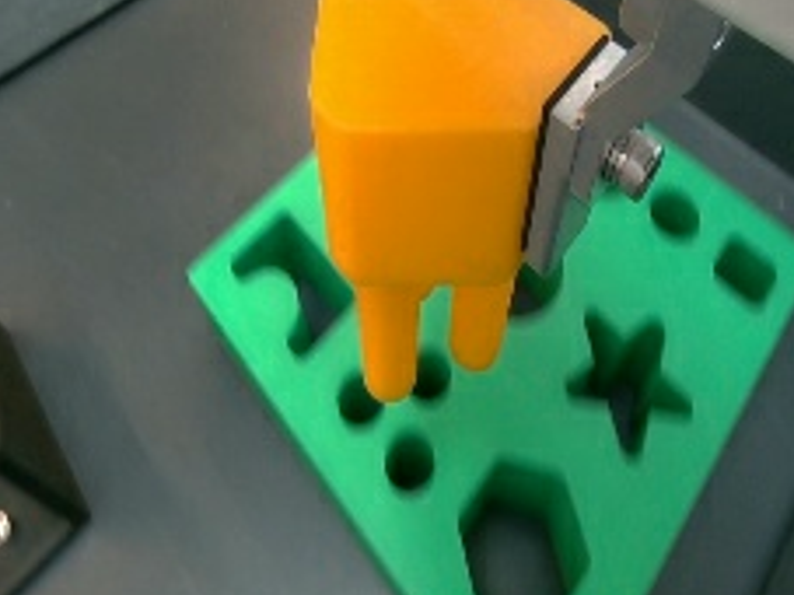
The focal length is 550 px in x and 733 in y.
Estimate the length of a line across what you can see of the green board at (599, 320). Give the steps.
Physical span ≈ 24.0 cm
Edges: (340, 503), (755, 211)
Span in pixels = √((755 − 340)² + (503 − 211)²) = 507 px
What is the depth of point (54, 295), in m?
0.336
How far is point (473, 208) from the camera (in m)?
0.121
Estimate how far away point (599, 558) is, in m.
0.217
